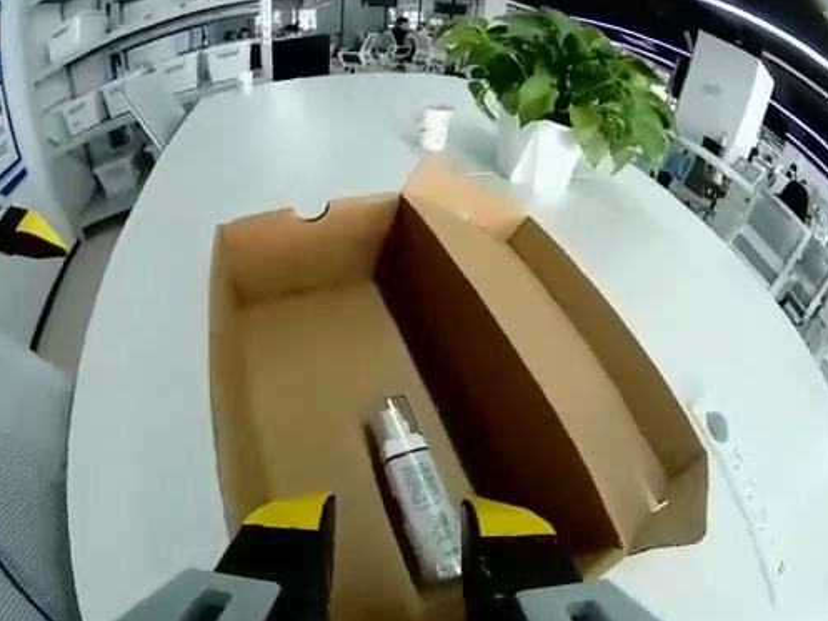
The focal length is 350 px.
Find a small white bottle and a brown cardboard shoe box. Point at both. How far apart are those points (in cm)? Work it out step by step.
Small white bottle: pixel (433, 525), depth ≈ 17.3 cm
Brown cardboard shoe box: pixel (433, 295), depth ≈ 25.3 cm
Difference in the image plane ≈ 13.3 cm
Depth difference = 25.3 − 17.3 = 8.0 cm
Straight-line distance = √(difference in the image plane² + depth difference²) = √(13.3² + 8.0²) = 15.5 cm
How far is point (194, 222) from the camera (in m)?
0.391
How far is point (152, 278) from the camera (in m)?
0.319
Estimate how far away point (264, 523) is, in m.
0.082
